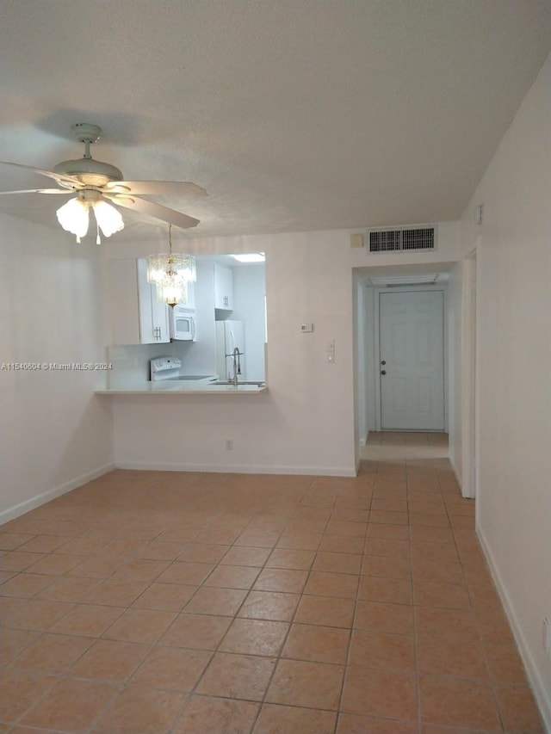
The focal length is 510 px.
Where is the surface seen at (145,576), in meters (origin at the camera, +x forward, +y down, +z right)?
(2.99, 1.24, -0.77)

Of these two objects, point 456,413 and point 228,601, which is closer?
point 228,601

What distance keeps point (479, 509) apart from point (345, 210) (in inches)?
96.5

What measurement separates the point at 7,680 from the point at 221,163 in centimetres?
273

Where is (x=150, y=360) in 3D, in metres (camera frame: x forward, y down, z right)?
(6.22, -0.08, -1.54)

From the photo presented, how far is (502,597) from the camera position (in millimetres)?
2586

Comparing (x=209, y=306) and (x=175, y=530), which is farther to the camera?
(x=209, y=306)

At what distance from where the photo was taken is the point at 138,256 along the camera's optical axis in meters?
5.22

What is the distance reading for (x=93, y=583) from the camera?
2.92 m

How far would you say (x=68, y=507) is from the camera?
4.25m

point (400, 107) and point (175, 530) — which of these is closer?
point (400, 107)

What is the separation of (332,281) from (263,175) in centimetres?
186

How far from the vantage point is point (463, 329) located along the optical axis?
13.8 feet

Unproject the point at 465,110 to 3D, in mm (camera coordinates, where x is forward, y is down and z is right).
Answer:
(2287, -1158, 857)

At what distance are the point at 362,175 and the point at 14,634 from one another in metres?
3.16

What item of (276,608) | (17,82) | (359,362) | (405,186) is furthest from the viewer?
(359,362)

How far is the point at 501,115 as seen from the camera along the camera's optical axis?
233cm

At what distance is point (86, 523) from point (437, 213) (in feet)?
12.4

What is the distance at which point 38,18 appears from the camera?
5.22 ft

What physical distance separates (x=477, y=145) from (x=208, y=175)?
155cm

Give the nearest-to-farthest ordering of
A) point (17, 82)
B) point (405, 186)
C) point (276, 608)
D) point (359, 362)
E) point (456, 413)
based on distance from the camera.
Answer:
point (17, 82)
point (276, 608)
point (405, 186)
point (456, 413)
point (359, 362)

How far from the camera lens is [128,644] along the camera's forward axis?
233 cm

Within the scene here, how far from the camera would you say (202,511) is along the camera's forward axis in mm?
4098
